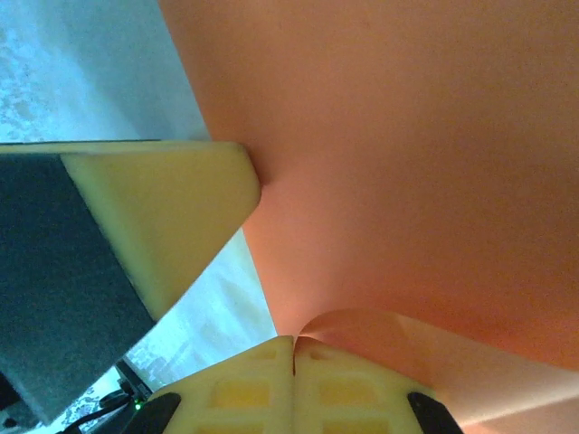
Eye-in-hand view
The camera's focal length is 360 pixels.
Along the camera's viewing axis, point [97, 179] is 6.2 centimeters out.
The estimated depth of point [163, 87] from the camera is 10.9 centimeters.
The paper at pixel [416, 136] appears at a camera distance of 6.0 centimeters.
